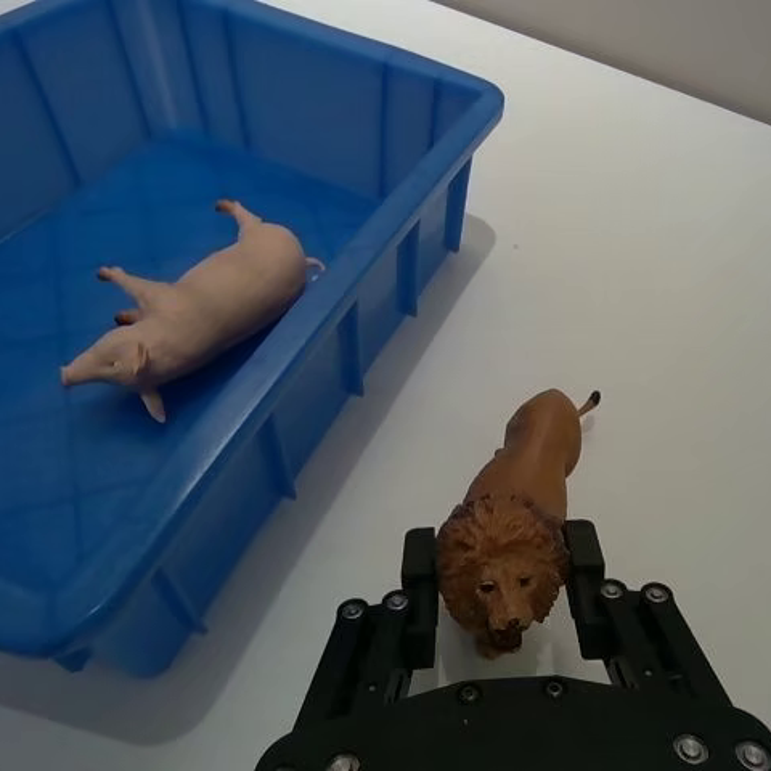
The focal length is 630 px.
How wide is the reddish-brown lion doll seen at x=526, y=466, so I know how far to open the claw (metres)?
Around 0.027 metres

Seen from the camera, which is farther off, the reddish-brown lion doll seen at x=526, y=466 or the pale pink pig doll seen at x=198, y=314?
The pale pink pig doll

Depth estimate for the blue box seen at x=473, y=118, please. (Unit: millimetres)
Around 234 millimetres

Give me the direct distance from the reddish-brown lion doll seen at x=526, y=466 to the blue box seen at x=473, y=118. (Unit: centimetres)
Around 13.8 centimetres

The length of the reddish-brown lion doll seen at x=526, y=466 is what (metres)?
Around 0.075 metres

